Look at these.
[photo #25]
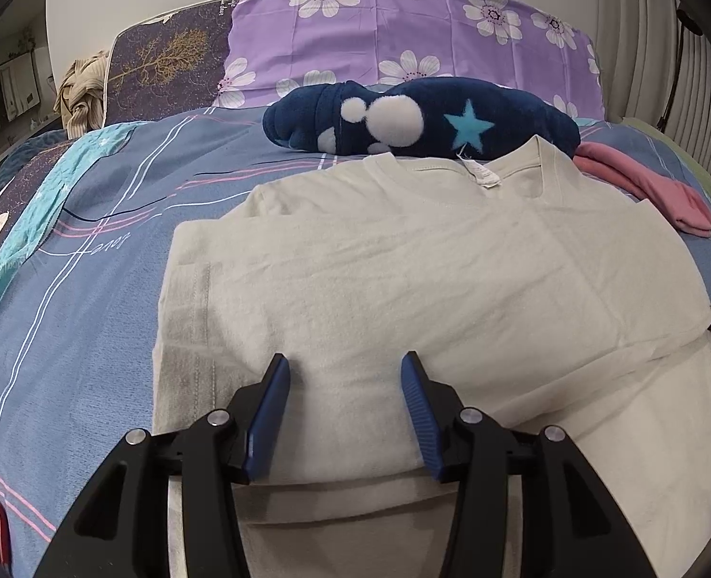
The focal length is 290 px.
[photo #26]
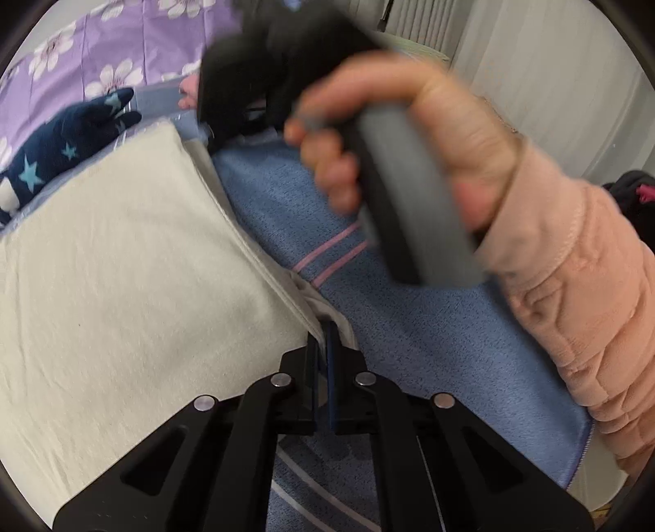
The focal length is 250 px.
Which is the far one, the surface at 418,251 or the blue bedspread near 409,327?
The blue bedspread near 409,327
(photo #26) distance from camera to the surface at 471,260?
~88 millimetres
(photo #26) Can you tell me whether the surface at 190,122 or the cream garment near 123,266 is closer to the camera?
The cream garment near 123,266
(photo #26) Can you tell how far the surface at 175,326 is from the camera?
~102 millimetres
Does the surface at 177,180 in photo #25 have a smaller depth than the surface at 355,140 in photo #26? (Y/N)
N
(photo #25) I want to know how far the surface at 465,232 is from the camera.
~166 millimetres
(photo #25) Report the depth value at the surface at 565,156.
~230 millimetres
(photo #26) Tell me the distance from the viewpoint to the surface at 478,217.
~85 millimetres
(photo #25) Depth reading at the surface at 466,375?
~109 millimetres
